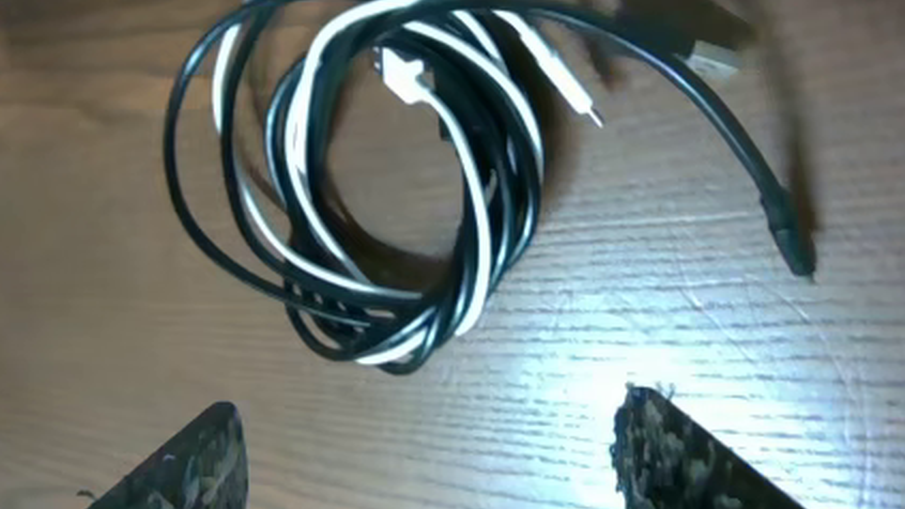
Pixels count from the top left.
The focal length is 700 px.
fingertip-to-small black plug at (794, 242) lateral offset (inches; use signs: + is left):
-3.8
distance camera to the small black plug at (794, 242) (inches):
7.0
